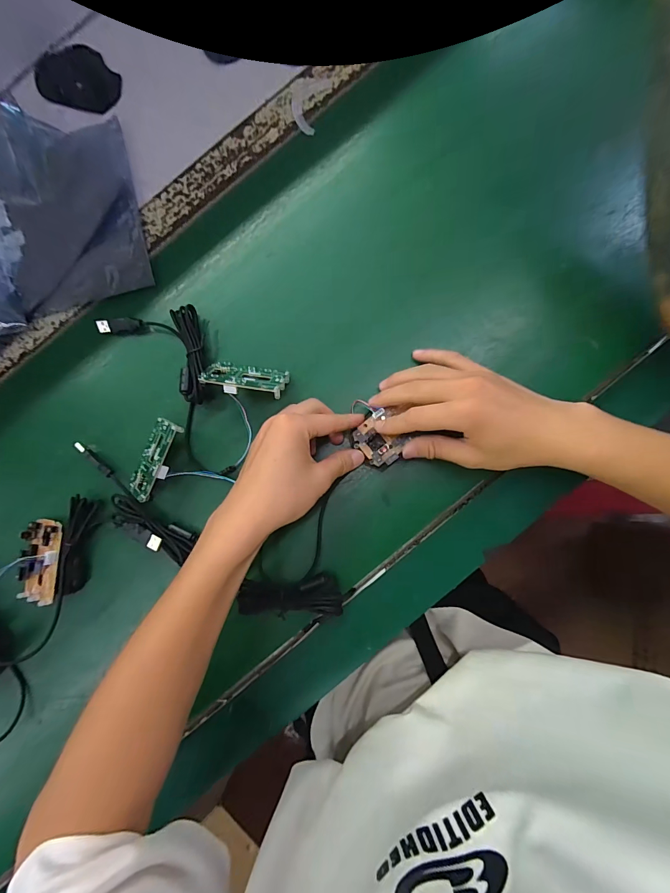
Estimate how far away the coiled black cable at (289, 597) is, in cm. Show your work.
Endpoints: (236, 596), (343, 596)
Real span ~ 10.1 cm
Apparent span = 343 - 236 = 107 px
Focal length ~ 360 px
Depth = focal length * real span / apparent span = 360 * 10.1 / 107 = 34.0 cm
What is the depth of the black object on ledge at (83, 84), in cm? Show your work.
Endpoints: (34, 79), (122, 79)
Real span ~ 10.2 cm
Apparent span = 122 - 34 = 88 px
Depth = focal length * real span / apparent span = 360 * 10.2 / 88 = 41.7 cm
